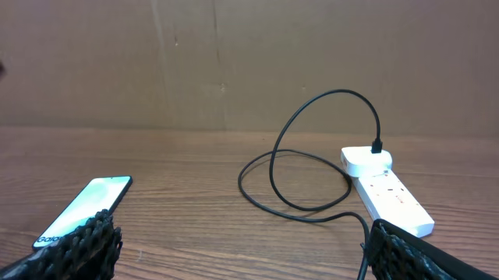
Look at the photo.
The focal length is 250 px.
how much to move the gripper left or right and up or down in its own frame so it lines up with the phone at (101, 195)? left by 9.5 in and down by 7.3 in
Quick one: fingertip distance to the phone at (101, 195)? 15.8 in
